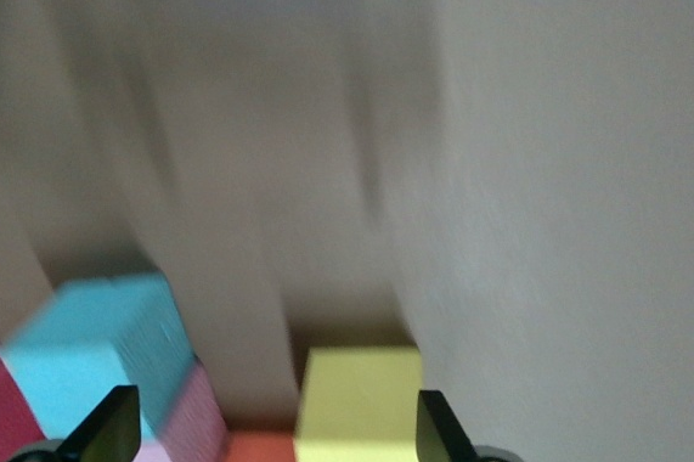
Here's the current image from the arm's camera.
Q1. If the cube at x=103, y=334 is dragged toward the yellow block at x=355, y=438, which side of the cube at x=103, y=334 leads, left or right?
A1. Right

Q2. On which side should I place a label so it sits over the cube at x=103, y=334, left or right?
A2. Left

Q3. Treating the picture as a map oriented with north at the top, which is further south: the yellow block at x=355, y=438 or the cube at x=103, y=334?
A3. The yellow block

